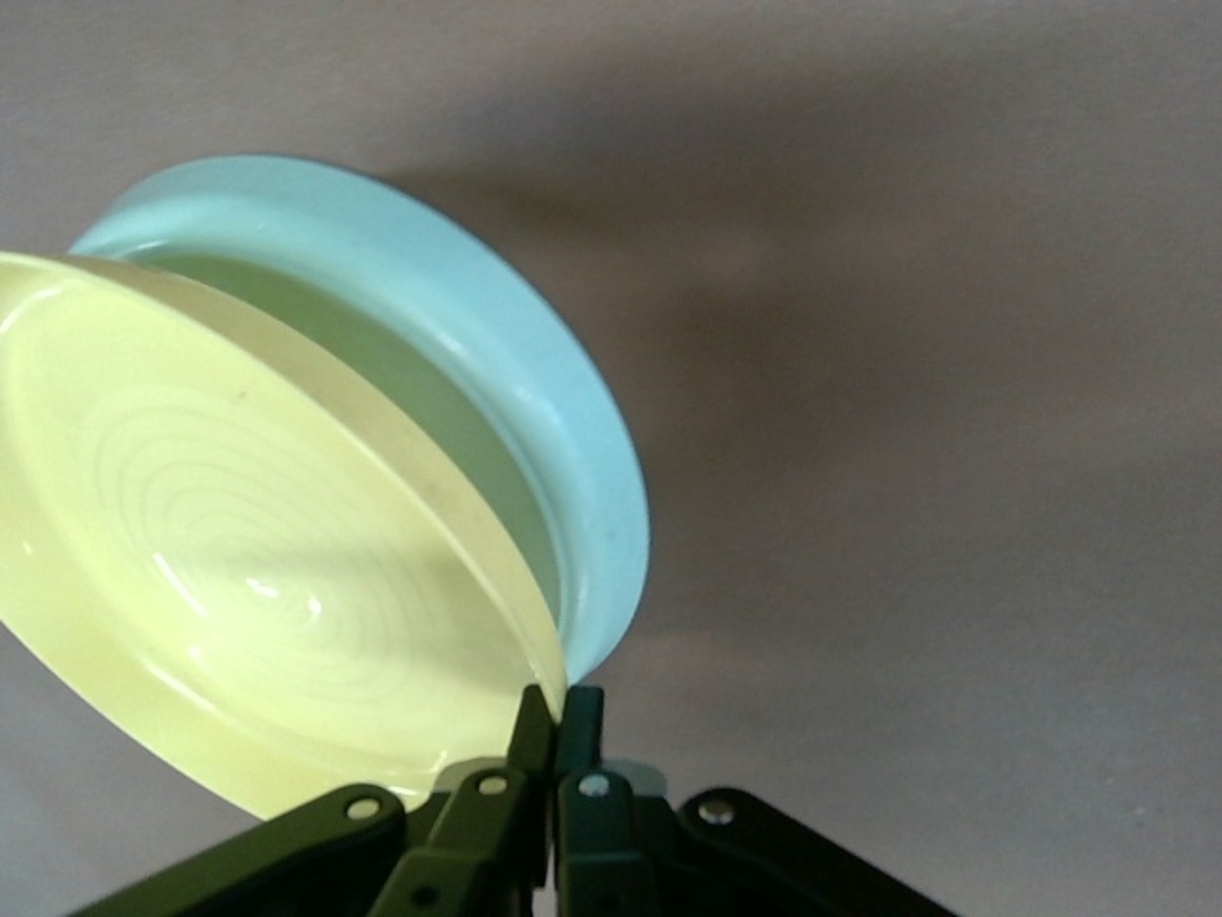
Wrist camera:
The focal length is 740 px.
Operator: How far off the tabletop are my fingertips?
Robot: approx. 4.8 centimetres
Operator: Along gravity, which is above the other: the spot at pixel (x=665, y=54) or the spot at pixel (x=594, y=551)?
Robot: the spot at pixel (x=594, y=551)
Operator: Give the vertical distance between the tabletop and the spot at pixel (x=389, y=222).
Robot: approx. 2.2 centimetres
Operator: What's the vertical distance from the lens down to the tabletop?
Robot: approx. 14.9 centimetres
